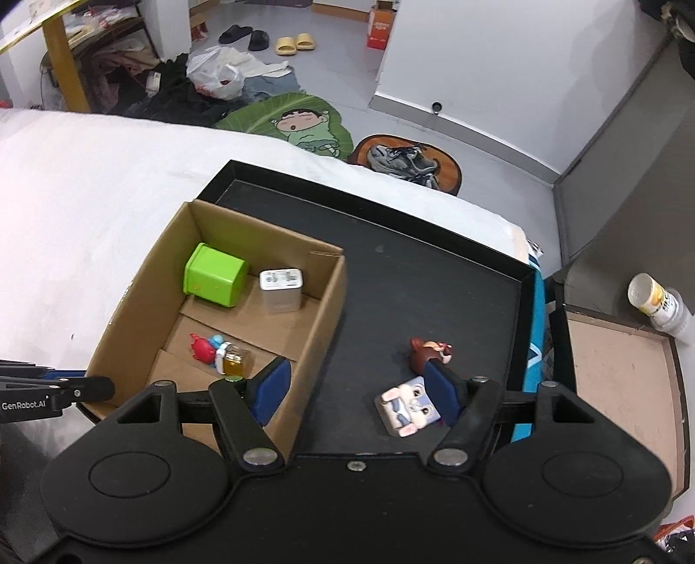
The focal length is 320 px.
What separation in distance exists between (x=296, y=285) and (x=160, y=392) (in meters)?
0.213

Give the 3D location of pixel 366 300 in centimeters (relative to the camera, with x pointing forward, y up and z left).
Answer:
(34.7, -1.5, -1.1)

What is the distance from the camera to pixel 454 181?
3.674ft

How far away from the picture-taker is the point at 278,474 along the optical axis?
5.0 cm

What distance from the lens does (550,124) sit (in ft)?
3.394

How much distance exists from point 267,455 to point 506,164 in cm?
151.0

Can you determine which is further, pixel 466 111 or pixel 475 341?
pixel 466 111

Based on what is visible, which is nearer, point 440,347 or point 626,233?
point 440,347

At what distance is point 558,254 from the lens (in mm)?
1103

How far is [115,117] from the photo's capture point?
0.425m

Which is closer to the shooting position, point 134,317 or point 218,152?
point 134,317

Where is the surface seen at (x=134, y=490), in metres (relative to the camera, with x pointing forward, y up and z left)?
(0.037, -0.035, 0.038)

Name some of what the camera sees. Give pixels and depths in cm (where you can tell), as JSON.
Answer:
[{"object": "black tray", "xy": [434, 282], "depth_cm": 36.7}, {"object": "small bottle", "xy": [655, 300]}, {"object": "yellow bottle", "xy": [234, 362], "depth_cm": 26.5}, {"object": "grey rabbit block", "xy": [408, 408], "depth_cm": 26.5}, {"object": "white-covered table", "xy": [87, 182], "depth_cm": 35.7}, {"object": "green mat", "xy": [304, 122], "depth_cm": 113.2}]

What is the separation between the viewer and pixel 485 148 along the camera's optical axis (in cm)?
124.9

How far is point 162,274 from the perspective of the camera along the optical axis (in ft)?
0.821

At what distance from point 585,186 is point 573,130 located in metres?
0.249

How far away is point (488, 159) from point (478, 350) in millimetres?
1190

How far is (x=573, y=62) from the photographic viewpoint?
2.501ft
